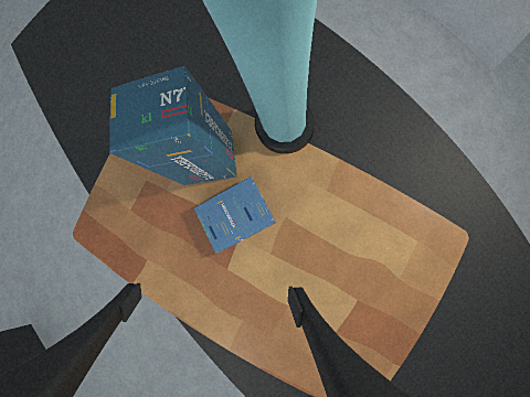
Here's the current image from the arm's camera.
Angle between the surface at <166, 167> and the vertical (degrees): 0
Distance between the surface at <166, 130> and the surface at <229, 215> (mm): 196
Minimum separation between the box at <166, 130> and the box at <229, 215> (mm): 15
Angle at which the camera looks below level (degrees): 80
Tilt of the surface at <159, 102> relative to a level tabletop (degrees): 0
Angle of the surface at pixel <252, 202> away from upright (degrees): 90
